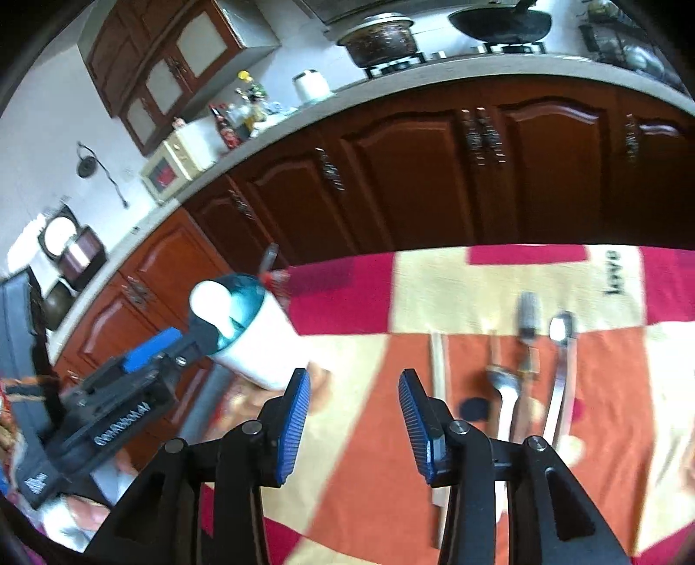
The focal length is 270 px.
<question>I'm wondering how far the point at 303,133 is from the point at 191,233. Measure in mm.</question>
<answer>~769 millimetres.</answer>
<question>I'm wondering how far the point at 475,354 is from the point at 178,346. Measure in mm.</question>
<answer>~276 millimetres.</answer>
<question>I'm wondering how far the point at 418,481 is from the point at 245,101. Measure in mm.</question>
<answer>~1343 millimetres.</answer>
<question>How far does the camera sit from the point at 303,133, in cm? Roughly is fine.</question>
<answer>~61 centimetres.</answer>
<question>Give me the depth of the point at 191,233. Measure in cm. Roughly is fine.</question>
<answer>~106 centimetres.</answer>
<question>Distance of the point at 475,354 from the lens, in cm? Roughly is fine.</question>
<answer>~27 centimetres.</answer>
